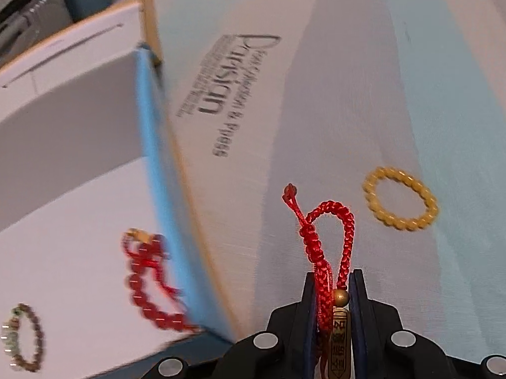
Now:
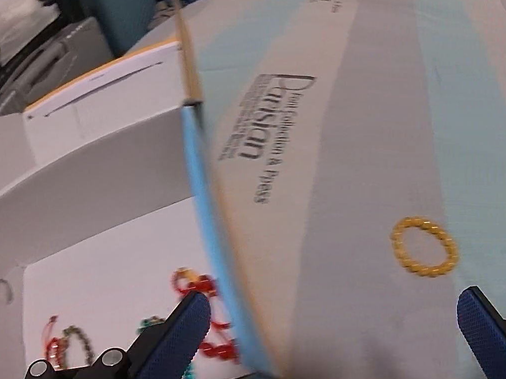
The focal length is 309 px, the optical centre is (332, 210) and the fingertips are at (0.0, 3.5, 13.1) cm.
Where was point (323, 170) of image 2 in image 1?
[287, 123]
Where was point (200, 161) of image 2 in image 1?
[152, 103]
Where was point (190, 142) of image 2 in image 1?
[143, 84]
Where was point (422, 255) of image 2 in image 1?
[398, 208]
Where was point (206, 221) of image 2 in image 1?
[156, 168]
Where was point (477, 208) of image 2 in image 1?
[455, 162]
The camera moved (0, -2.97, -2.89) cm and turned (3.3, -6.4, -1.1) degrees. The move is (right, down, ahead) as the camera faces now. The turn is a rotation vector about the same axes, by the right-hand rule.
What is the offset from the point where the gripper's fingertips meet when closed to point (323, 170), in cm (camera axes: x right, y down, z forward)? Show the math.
In image 1: (287, 123)
Lens distortion: too large to triangulate
Estimated depth ≈ 35.0 cm
Right of the camera = (x - centre x) * depth / focal length = (323 - 332) * 35.0 / 309 = -1.0 cm
Down from the camera = (y - centre y) * depth / focal length = (170 - 210) * 35.0 / 309 = -4.5 cm
Offset = (right, down, depth) - fingertips = (-1.0, -4.5, 35.0) - (0.0, 3.5, 13.1) = (-1.0, -8.0, 21.9) cm
If I closed now, would that point be between the fingertips? no
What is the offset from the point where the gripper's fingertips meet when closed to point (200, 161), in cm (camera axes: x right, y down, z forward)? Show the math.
In image 1: (152, 103)
Lens distortion: too large to triangulate
Estimated depth ≈ 21.1 cm
Right of the camera ≈ -9.7 cm
Down from the camera ≈ -3.6 cm
Offset = (right, down, depth) - fingertips = (-9.7, -3.6, 21.1) - (0.0, 3.5, 13.1) = (-9.7, -7.1, 8.0) cm
If I closed now, would that point be between the fingertips? no
